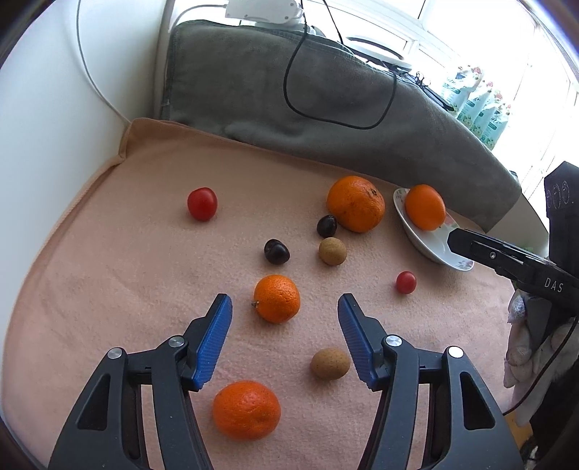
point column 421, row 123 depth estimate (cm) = 26.3
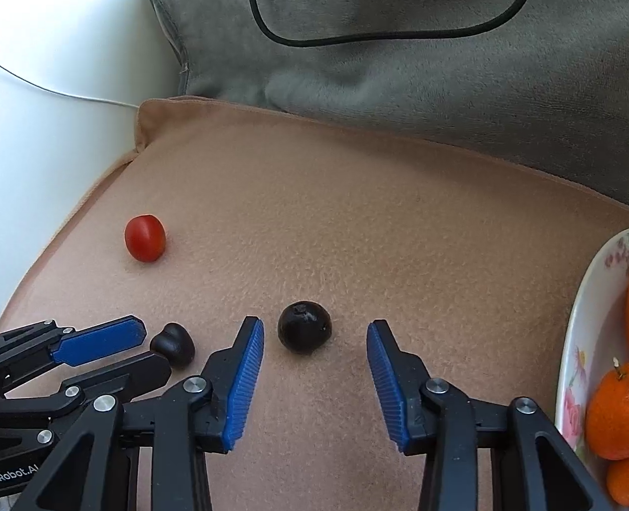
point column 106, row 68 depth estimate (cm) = 22.3
